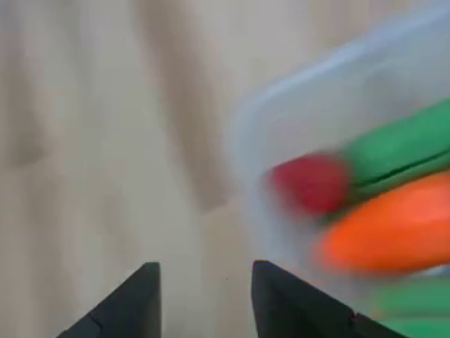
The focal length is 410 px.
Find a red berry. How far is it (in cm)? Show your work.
Location: (309, 179)
Opposite edges: (272, 183), (348, 183)
Size in the image = 348 − 272 = 76 px
Actual size ≈ 3.4 cm
Distance from the camera = focal length × actual size ÷ size in the image = 410 × 3.4 ÷ 76 = 18.3 cm
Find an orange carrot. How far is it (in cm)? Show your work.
Location: (432, 223)
Opposite edges: (403, 185), (424, 267)
Size in the image = √((424 − 403)² + (267 − 185)²) = 85 px
Actual size ≈ 3.6 cm
Distance from the camera = focal length × actual size ÷ size in the image = 410 × 3.6 ÷ 85 = 17.4 cm
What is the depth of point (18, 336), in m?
0.29
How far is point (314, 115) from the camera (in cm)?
23.5
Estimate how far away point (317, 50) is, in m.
0.24
